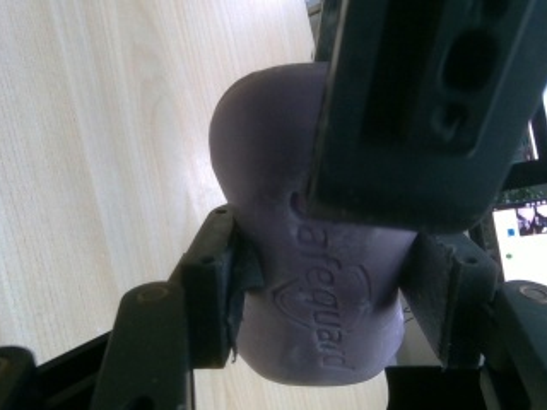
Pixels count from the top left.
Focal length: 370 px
Tell me how far into the scene the purple soap bar at x=303, y=257 sits, measured from the camera. Use cm. Round it. Leave out the unit.
8

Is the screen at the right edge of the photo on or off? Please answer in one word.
On

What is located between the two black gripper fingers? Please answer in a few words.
A purple bar of soap

nearer the camera? the surface at x=272, y=23 or the surface at x=416, y=275
surface at x=416, y=275

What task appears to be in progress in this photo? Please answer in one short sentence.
A gripper is grasping a bar of soap.

